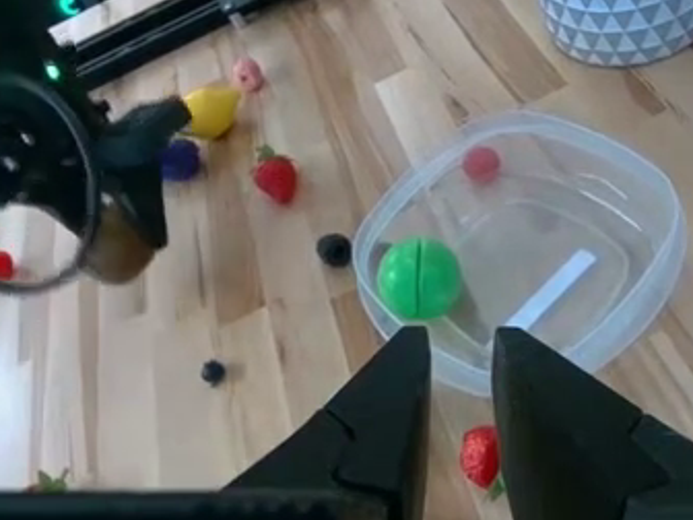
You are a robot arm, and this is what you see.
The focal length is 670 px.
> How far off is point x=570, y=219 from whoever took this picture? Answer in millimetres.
414
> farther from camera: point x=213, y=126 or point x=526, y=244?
point x=213, y=126
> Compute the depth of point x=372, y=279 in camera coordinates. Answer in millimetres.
447
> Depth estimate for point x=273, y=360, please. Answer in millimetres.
442
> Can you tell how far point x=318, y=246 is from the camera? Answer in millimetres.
467
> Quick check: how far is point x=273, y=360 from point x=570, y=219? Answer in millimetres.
211
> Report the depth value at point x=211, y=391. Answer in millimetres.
447
